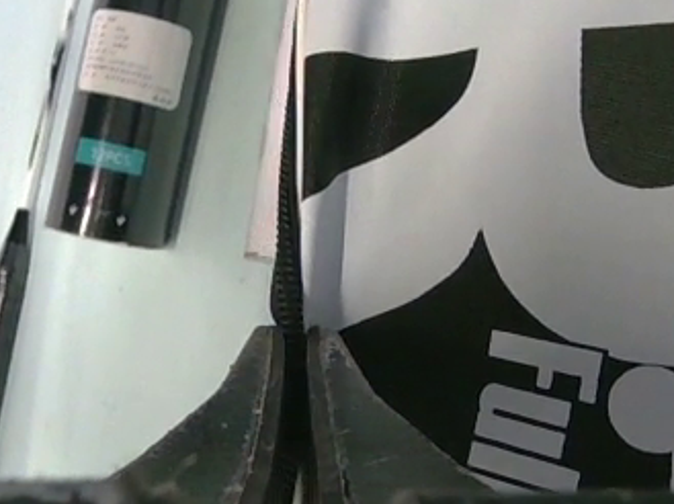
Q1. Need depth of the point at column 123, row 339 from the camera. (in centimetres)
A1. 48.1 cm

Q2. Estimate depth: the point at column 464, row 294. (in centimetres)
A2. 19.8 cm

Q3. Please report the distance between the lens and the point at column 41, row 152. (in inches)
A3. 23.5 in

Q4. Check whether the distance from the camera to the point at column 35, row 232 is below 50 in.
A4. yes

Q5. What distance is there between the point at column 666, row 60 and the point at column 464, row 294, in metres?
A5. 0.072 m

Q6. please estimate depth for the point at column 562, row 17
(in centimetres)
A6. 19.6 cm

